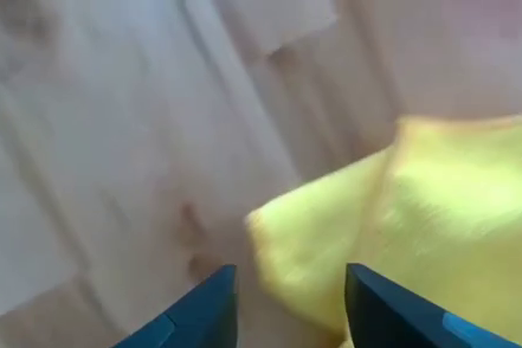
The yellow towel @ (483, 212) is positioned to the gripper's right.
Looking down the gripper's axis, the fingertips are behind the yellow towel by 0.034 m.
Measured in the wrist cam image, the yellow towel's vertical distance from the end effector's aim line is 0.008 m up.
